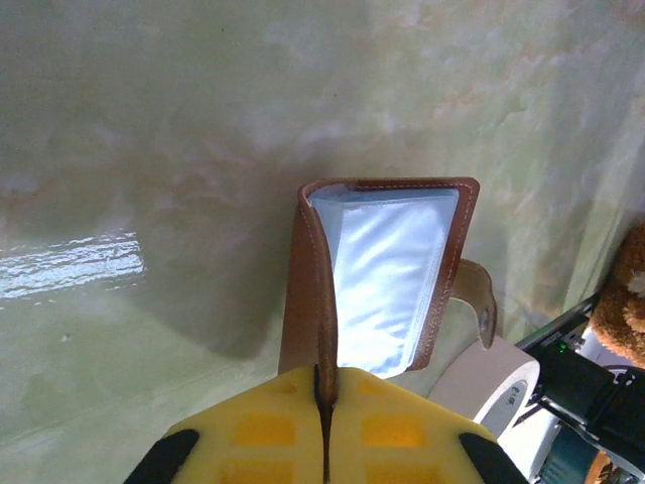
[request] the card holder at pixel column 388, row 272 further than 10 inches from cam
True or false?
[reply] False
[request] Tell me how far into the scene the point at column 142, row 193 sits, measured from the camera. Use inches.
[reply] ~4.5 inches
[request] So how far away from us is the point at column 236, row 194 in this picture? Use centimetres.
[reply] ~13.4 centimetres
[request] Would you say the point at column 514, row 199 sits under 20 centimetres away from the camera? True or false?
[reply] False
